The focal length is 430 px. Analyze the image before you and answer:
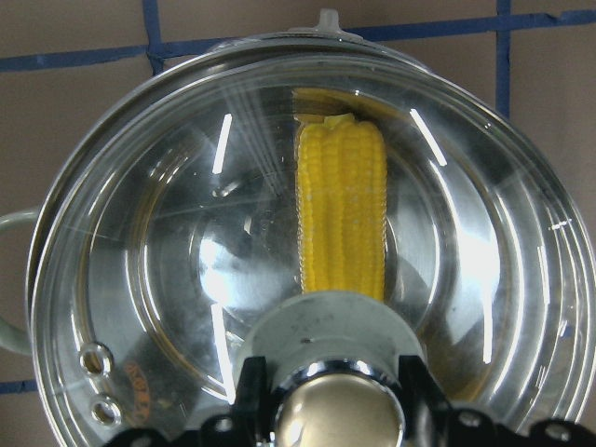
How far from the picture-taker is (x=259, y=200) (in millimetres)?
249

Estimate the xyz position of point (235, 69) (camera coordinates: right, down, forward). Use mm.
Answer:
(-24, -58, 160)

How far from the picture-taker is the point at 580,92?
304mm

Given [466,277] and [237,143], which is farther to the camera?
[466,277]

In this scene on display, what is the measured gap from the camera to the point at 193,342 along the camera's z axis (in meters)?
0.252

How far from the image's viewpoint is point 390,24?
291 mm

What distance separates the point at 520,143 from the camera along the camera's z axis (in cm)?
16.9

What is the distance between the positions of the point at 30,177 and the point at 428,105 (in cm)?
27.3

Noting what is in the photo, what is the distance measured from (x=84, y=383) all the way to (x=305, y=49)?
16.3 cm

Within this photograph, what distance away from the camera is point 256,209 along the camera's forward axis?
0.252 meters

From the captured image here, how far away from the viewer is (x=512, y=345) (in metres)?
0.205

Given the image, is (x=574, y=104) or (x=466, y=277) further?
(x=574, y=104)

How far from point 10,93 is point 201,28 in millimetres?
137

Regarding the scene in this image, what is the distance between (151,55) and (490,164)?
0.228m

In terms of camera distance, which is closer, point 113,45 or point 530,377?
point 530,377

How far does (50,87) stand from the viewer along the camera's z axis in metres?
0.291

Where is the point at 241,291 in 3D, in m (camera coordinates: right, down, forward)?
(-0.036, 0.041, 0.268)

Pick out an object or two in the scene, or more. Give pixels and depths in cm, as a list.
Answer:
- corn [342, 214]: 21.6 cm
